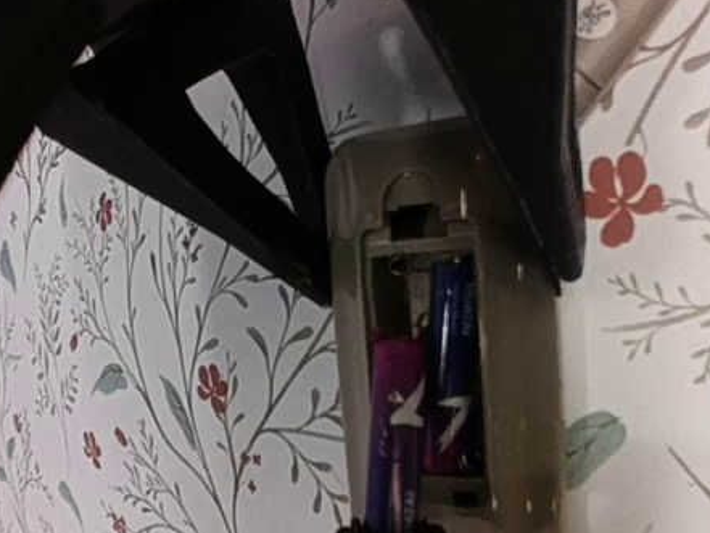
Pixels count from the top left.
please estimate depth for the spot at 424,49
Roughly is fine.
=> 13cm
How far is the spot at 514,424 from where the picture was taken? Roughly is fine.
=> 10cm
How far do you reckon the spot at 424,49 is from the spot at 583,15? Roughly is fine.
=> 4cm
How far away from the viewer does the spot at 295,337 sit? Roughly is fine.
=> 15cm
